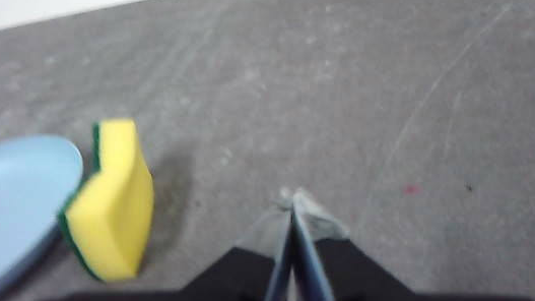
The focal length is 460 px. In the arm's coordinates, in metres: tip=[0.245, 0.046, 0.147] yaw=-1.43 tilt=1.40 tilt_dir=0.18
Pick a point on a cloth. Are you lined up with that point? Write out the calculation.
Cloth: pixel (114, 202)
Going straight down, the gripper lands: below the picture
Gap right in the picture ≈ -0.130 m
Gap up in the picture ≈ 0.115 m
Picture right, in the arm's axes = (cos(yaw), sin(yaw)) = (cos(-1.43), sin(-1.43)) = (0.140, -0.990)
Picture up, in the arm's axes = (-sin(yaw), cos(yaw)) = (0.990, 0.140)
Move = gap right · picture right + gap up · picture up = -0.130 · (0.140, -0.990) + 0.115 · (0.990, 0.140) = (0.096, 0.145) m
New position = tip + move = (0.245, 0.046) + (0.096, 0.145) = (0.341, 0.191) m
Length of the move = √(0.096² + 0.145²) = 0.174 m
Lined up (within 0.02 m)? 0.174 ≥ 0.02, so no
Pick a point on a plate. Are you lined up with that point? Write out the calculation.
Plate: pixel (6, 209)
Going straight down, the gripper lands: below the picture
Gap right in the picture ≈ -0.277 m
Gap up in the picture ≈ 0.193 m
Picture right, in the arm's axes = (cos(yaw), sin(yaw)) = (cos(-1.43), sin(-1.43)) = (0.140, -0.990)
Picture up, in the arm's axes = (-sin(yaw), cos(yaw)) = (0.990, 0.140)
Move = gap right · picture right + gap up · picture up = -0.277 · (0.140, -0.990) + 0.193 · (0.990, 0.140) = (0.152, 0.301) m
New position = tip + move = (0.245, 0.046) + (0.152, 0.301) = (0.397, 0.347) m
Length of the move = √(0.152² + 0.301²) = 0.337 m
Lined up (within 0.02 m)? 0.337 ≥ 0.02, so no
